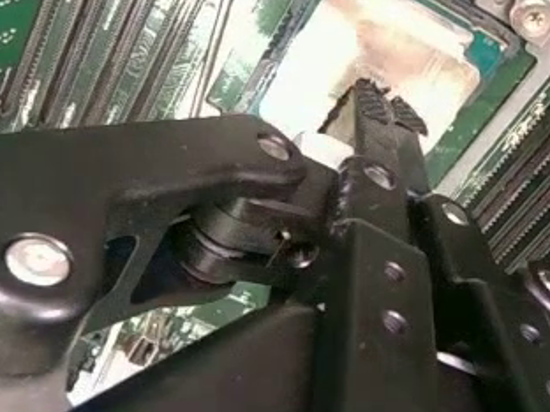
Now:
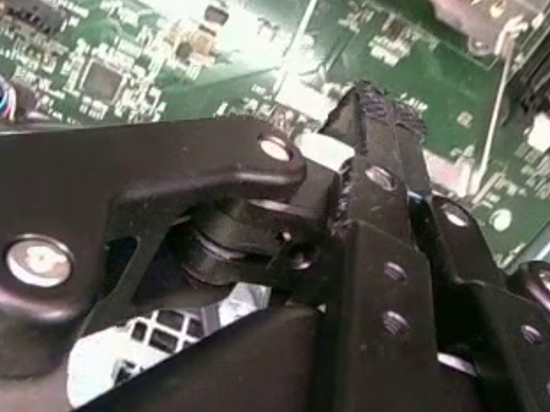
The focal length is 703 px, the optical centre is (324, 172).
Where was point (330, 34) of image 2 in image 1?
hidden
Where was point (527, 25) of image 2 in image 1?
hidden
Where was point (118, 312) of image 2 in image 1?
on the gripper
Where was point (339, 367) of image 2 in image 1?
on the gripper
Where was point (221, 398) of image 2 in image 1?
on the gripper
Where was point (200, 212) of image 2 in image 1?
on the gripper
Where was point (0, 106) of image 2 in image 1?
out of view
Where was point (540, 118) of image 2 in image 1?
hidden
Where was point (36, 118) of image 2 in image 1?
out of view
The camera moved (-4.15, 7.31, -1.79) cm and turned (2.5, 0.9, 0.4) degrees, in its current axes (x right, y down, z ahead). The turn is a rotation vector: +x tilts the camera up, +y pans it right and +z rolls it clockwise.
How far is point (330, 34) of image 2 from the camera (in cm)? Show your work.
Match in image 1: hidden, so can't triangulate
Depth by eye ≈ 22.1 cm
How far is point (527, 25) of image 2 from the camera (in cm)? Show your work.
Match in image 1: hidden, so can't triangulate
Depth by eye ≈ 21.4 cm
